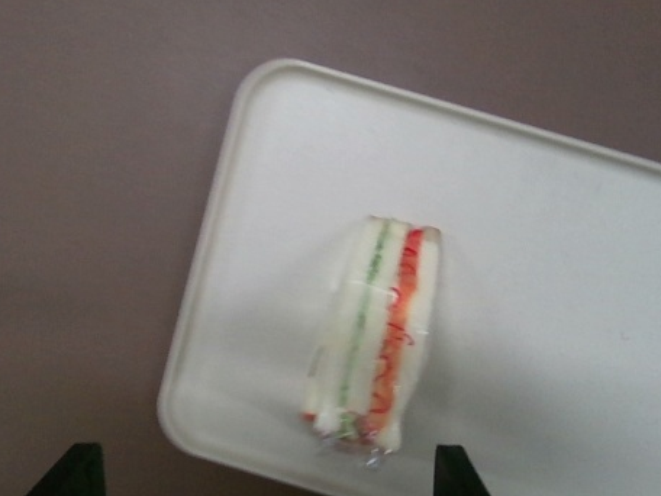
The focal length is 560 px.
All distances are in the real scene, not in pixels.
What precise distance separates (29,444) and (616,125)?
44.7 centimetres

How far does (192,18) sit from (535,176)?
0.238m

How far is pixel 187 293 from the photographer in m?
0.372

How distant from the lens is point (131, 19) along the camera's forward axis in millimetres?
360

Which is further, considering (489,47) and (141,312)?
(141,312)

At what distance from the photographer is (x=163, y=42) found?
1.183ft

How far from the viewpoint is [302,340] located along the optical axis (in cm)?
37.0

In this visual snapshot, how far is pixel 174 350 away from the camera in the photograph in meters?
0.373

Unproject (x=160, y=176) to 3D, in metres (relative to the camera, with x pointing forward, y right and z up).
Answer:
(0.368, -0.112, 0.047)

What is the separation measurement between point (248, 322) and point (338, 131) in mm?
137

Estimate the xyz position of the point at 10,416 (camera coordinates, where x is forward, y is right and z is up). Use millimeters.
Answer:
(386, -227, -120)

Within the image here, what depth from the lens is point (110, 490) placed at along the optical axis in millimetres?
388

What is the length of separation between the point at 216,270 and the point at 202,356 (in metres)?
0.059

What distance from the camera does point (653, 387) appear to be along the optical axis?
0.363 metres

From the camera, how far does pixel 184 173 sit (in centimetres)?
36.7

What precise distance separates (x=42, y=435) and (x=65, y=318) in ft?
0.289

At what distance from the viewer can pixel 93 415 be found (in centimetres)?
38.4

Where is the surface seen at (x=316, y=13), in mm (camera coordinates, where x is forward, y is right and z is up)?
(355, -9, 145)

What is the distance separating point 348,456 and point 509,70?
0.884 feet
